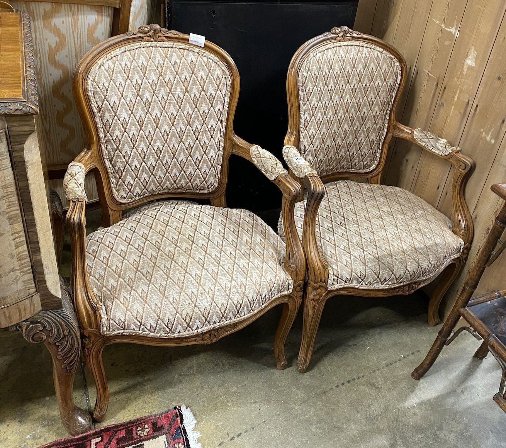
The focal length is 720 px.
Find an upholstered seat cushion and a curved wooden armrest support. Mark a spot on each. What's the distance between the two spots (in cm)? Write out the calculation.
Upholstered seat cushion: pixel (183, 268), depth ≈ 189.1 cm
Curved wooden armrest support: pixel (78, 244), depth ≈ 173.5 cm
Difference in the image plane ≈ 24.8 cm
Depth difference = 189.1 - 173.5 = 15.6 cm
Total distance = sqrt(difference in the image plane^2 + depth difference^2) = sqrt(24.8^2 + 15.6^2) = 29.3 cm
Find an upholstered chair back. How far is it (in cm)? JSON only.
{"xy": [159, 116], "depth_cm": 201.6}
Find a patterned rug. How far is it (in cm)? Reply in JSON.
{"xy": [140, 433], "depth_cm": 195.6}
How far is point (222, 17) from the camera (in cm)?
218.7
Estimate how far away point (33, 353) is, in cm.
214.8
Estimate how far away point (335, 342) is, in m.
2.293
